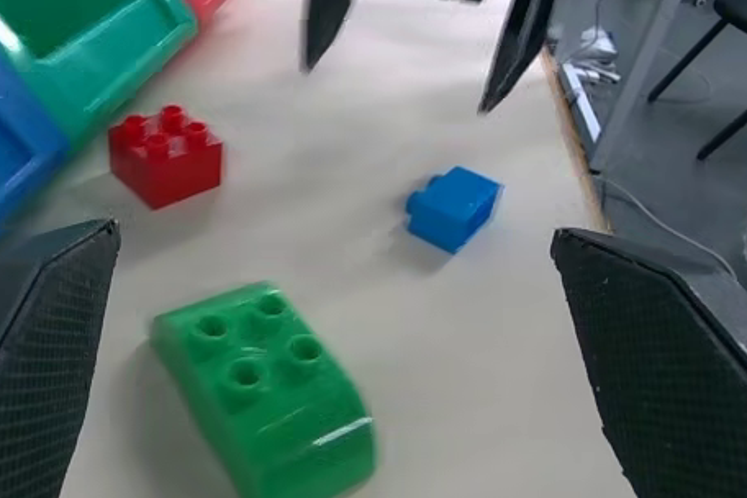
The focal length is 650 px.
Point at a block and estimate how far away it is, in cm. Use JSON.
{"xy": [287, 423], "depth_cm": 13.7}
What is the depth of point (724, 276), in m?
0.075
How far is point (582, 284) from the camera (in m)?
0.095
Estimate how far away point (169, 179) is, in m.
0.224
